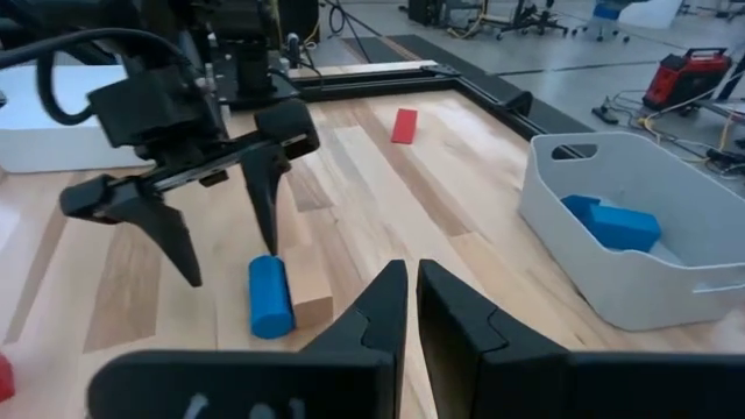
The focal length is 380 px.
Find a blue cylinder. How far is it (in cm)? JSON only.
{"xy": [272, 321], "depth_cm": 27.0}
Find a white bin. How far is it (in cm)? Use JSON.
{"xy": [673, 285], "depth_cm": 26.3}
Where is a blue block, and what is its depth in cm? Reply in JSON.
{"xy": [624, 228], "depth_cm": 36.0}
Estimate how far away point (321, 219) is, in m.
0.396
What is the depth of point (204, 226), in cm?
37.8
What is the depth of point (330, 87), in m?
0.652
